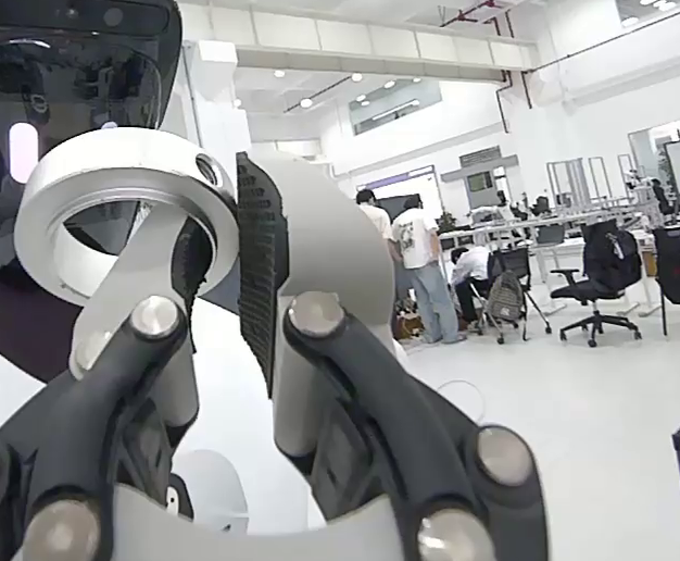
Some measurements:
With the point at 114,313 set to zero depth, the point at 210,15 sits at 519 cm.
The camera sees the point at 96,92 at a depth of 29 cm.
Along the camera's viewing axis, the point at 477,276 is 527 cm out.
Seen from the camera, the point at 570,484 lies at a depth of 270 cm.
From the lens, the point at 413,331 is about 548 cm away.
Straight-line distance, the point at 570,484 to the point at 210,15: 525 cm.
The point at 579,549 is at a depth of 223 cm.
